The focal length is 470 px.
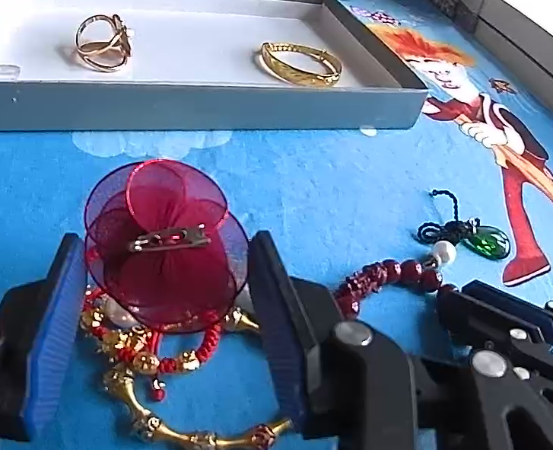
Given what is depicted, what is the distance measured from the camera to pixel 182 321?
0.378 feet

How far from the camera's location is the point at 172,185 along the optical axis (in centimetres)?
11.9

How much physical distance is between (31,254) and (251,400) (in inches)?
4.20

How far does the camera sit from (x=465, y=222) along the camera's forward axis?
258 mm

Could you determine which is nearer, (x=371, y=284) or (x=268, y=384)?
(x=268, y=384)

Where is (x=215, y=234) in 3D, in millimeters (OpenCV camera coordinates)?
(-15, 2, 117)

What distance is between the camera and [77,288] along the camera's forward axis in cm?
10.3

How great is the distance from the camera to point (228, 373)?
171 mm

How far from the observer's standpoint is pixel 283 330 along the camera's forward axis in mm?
89

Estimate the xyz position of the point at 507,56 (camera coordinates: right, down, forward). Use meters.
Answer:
(0.294, -0.184, 0.501)

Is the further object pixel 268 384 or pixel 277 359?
pixel 268 384

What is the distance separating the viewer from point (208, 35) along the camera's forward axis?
1.118 ft

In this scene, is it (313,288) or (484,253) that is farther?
(484,253)

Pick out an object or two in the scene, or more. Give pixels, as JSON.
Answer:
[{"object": "gold link bracelet", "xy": [201, 442]}, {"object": "red mesh flower clip", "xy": [163, 240]}]

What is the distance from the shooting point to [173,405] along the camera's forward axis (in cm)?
15.6

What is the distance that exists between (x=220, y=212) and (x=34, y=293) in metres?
0.05

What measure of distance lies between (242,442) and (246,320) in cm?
5.0

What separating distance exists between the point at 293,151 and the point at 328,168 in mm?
23
